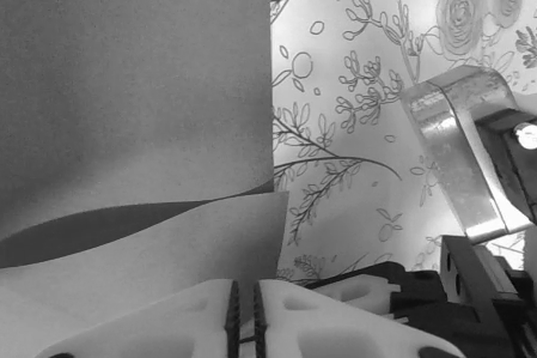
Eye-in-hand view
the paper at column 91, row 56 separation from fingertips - 2.7 in
